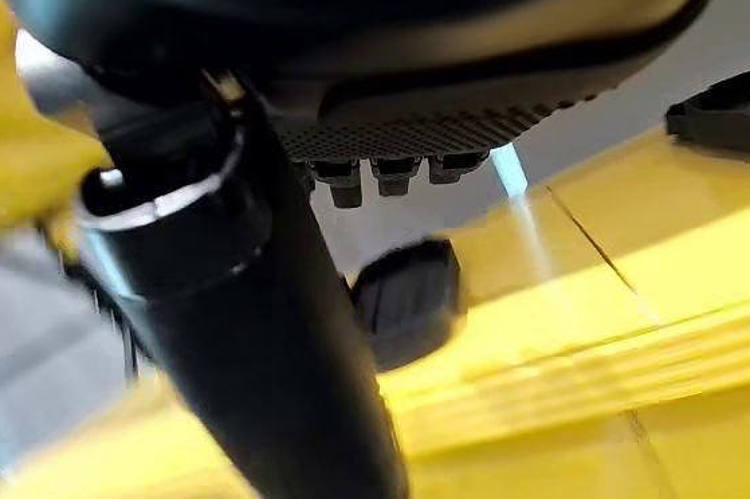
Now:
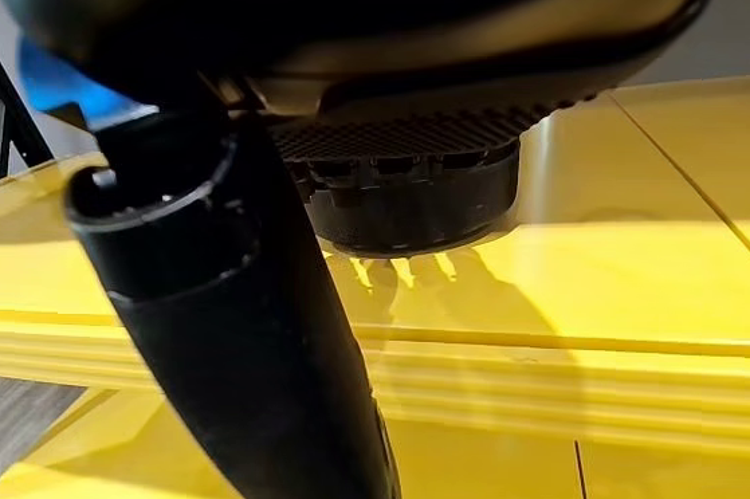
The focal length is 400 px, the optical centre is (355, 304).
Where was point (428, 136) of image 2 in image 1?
on the gripper
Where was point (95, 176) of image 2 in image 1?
on the gripper
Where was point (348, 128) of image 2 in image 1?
on the gripper
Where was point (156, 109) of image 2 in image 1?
on the gripper
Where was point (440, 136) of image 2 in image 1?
on the gripper
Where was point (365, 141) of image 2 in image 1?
on the gripper
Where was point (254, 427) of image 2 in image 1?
on the gripper
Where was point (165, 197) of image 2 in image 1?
on the gripper
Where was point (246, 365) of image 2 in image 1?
on the gripper
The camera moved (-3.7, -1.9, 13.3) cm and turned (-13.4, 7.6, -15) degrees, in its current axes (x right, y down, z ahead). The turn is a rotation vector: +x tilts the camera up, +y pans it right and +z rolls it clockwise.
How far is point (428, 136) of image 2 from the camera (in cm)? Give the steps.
In image 1: it moves with the camera, so can't triangulate
Estimated depth ≈ 6.9 cm
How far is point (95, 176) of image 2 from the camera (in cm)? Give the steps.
In image 1: it moves with the camera, so can't triangulate
Estimated depth ≈ 6.3 cm
